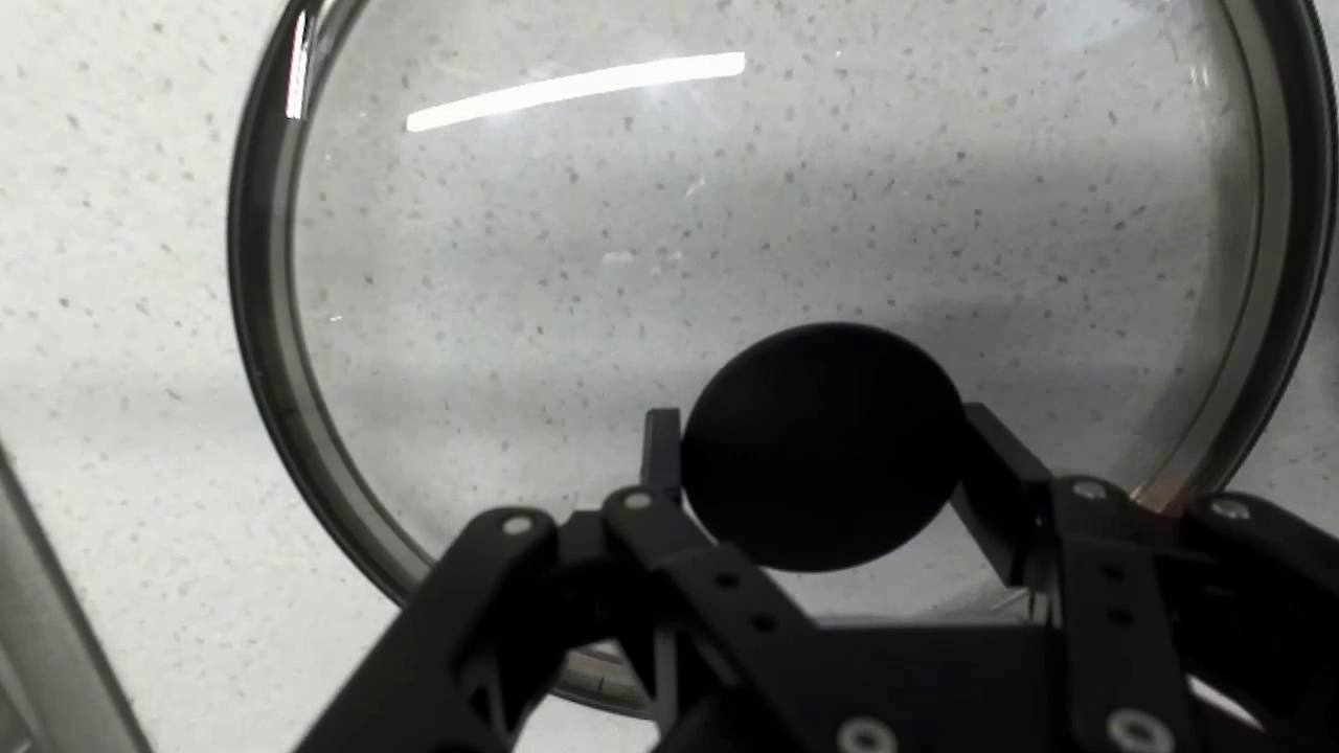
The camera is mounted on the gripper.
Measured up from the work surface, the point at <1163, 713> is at 159 mm.
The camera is 207 mm above the work surface.
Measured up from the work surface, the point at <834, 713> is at 158 mm.
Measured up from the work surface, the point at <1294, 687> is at 136 mm.
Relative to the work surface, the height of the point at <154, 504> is 0 mm.
